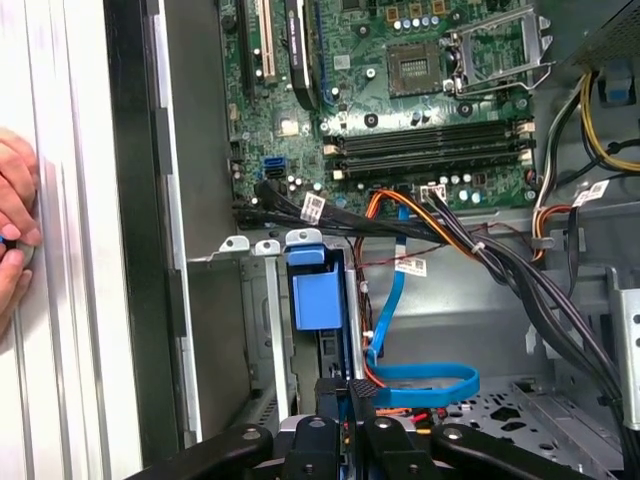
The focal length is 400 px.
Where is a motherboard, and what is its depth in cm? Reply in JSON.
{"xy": [400, 90], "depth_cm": 32.1}
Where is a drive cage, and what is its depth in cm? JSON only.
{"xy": [262, 331], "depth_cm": 35.0}
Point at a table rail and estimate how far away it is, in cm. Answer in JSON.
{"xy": [60, 301], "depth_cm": 37.8}
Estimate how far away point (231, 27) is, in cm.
33.2
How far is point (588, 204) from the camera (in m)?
0.240
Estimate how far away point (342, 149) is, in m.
0.317
